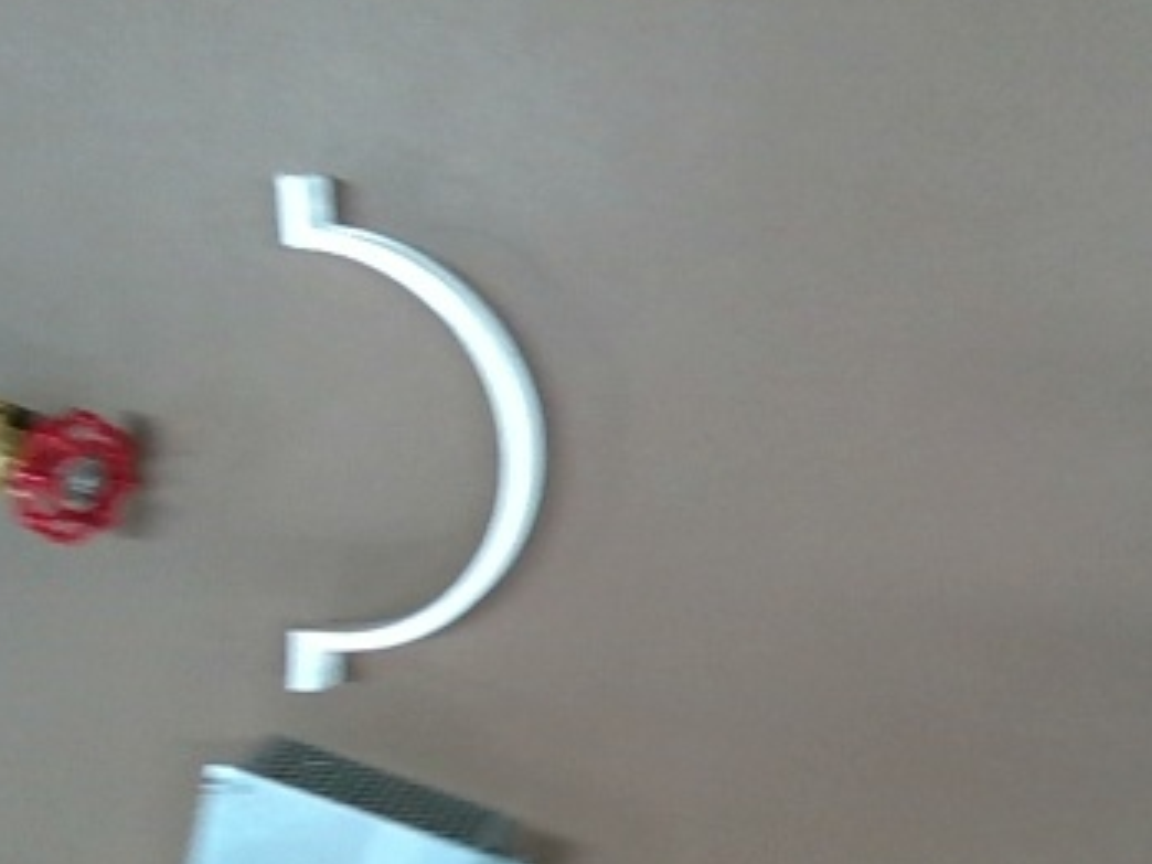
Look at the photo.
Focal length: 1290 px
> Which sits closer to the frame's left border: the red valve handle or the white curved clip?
the red valve handle
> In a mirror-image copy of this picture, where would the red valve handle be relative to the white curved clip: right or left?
right
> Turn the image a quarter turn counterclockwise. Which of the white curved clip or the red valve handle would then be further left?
the red valve handle
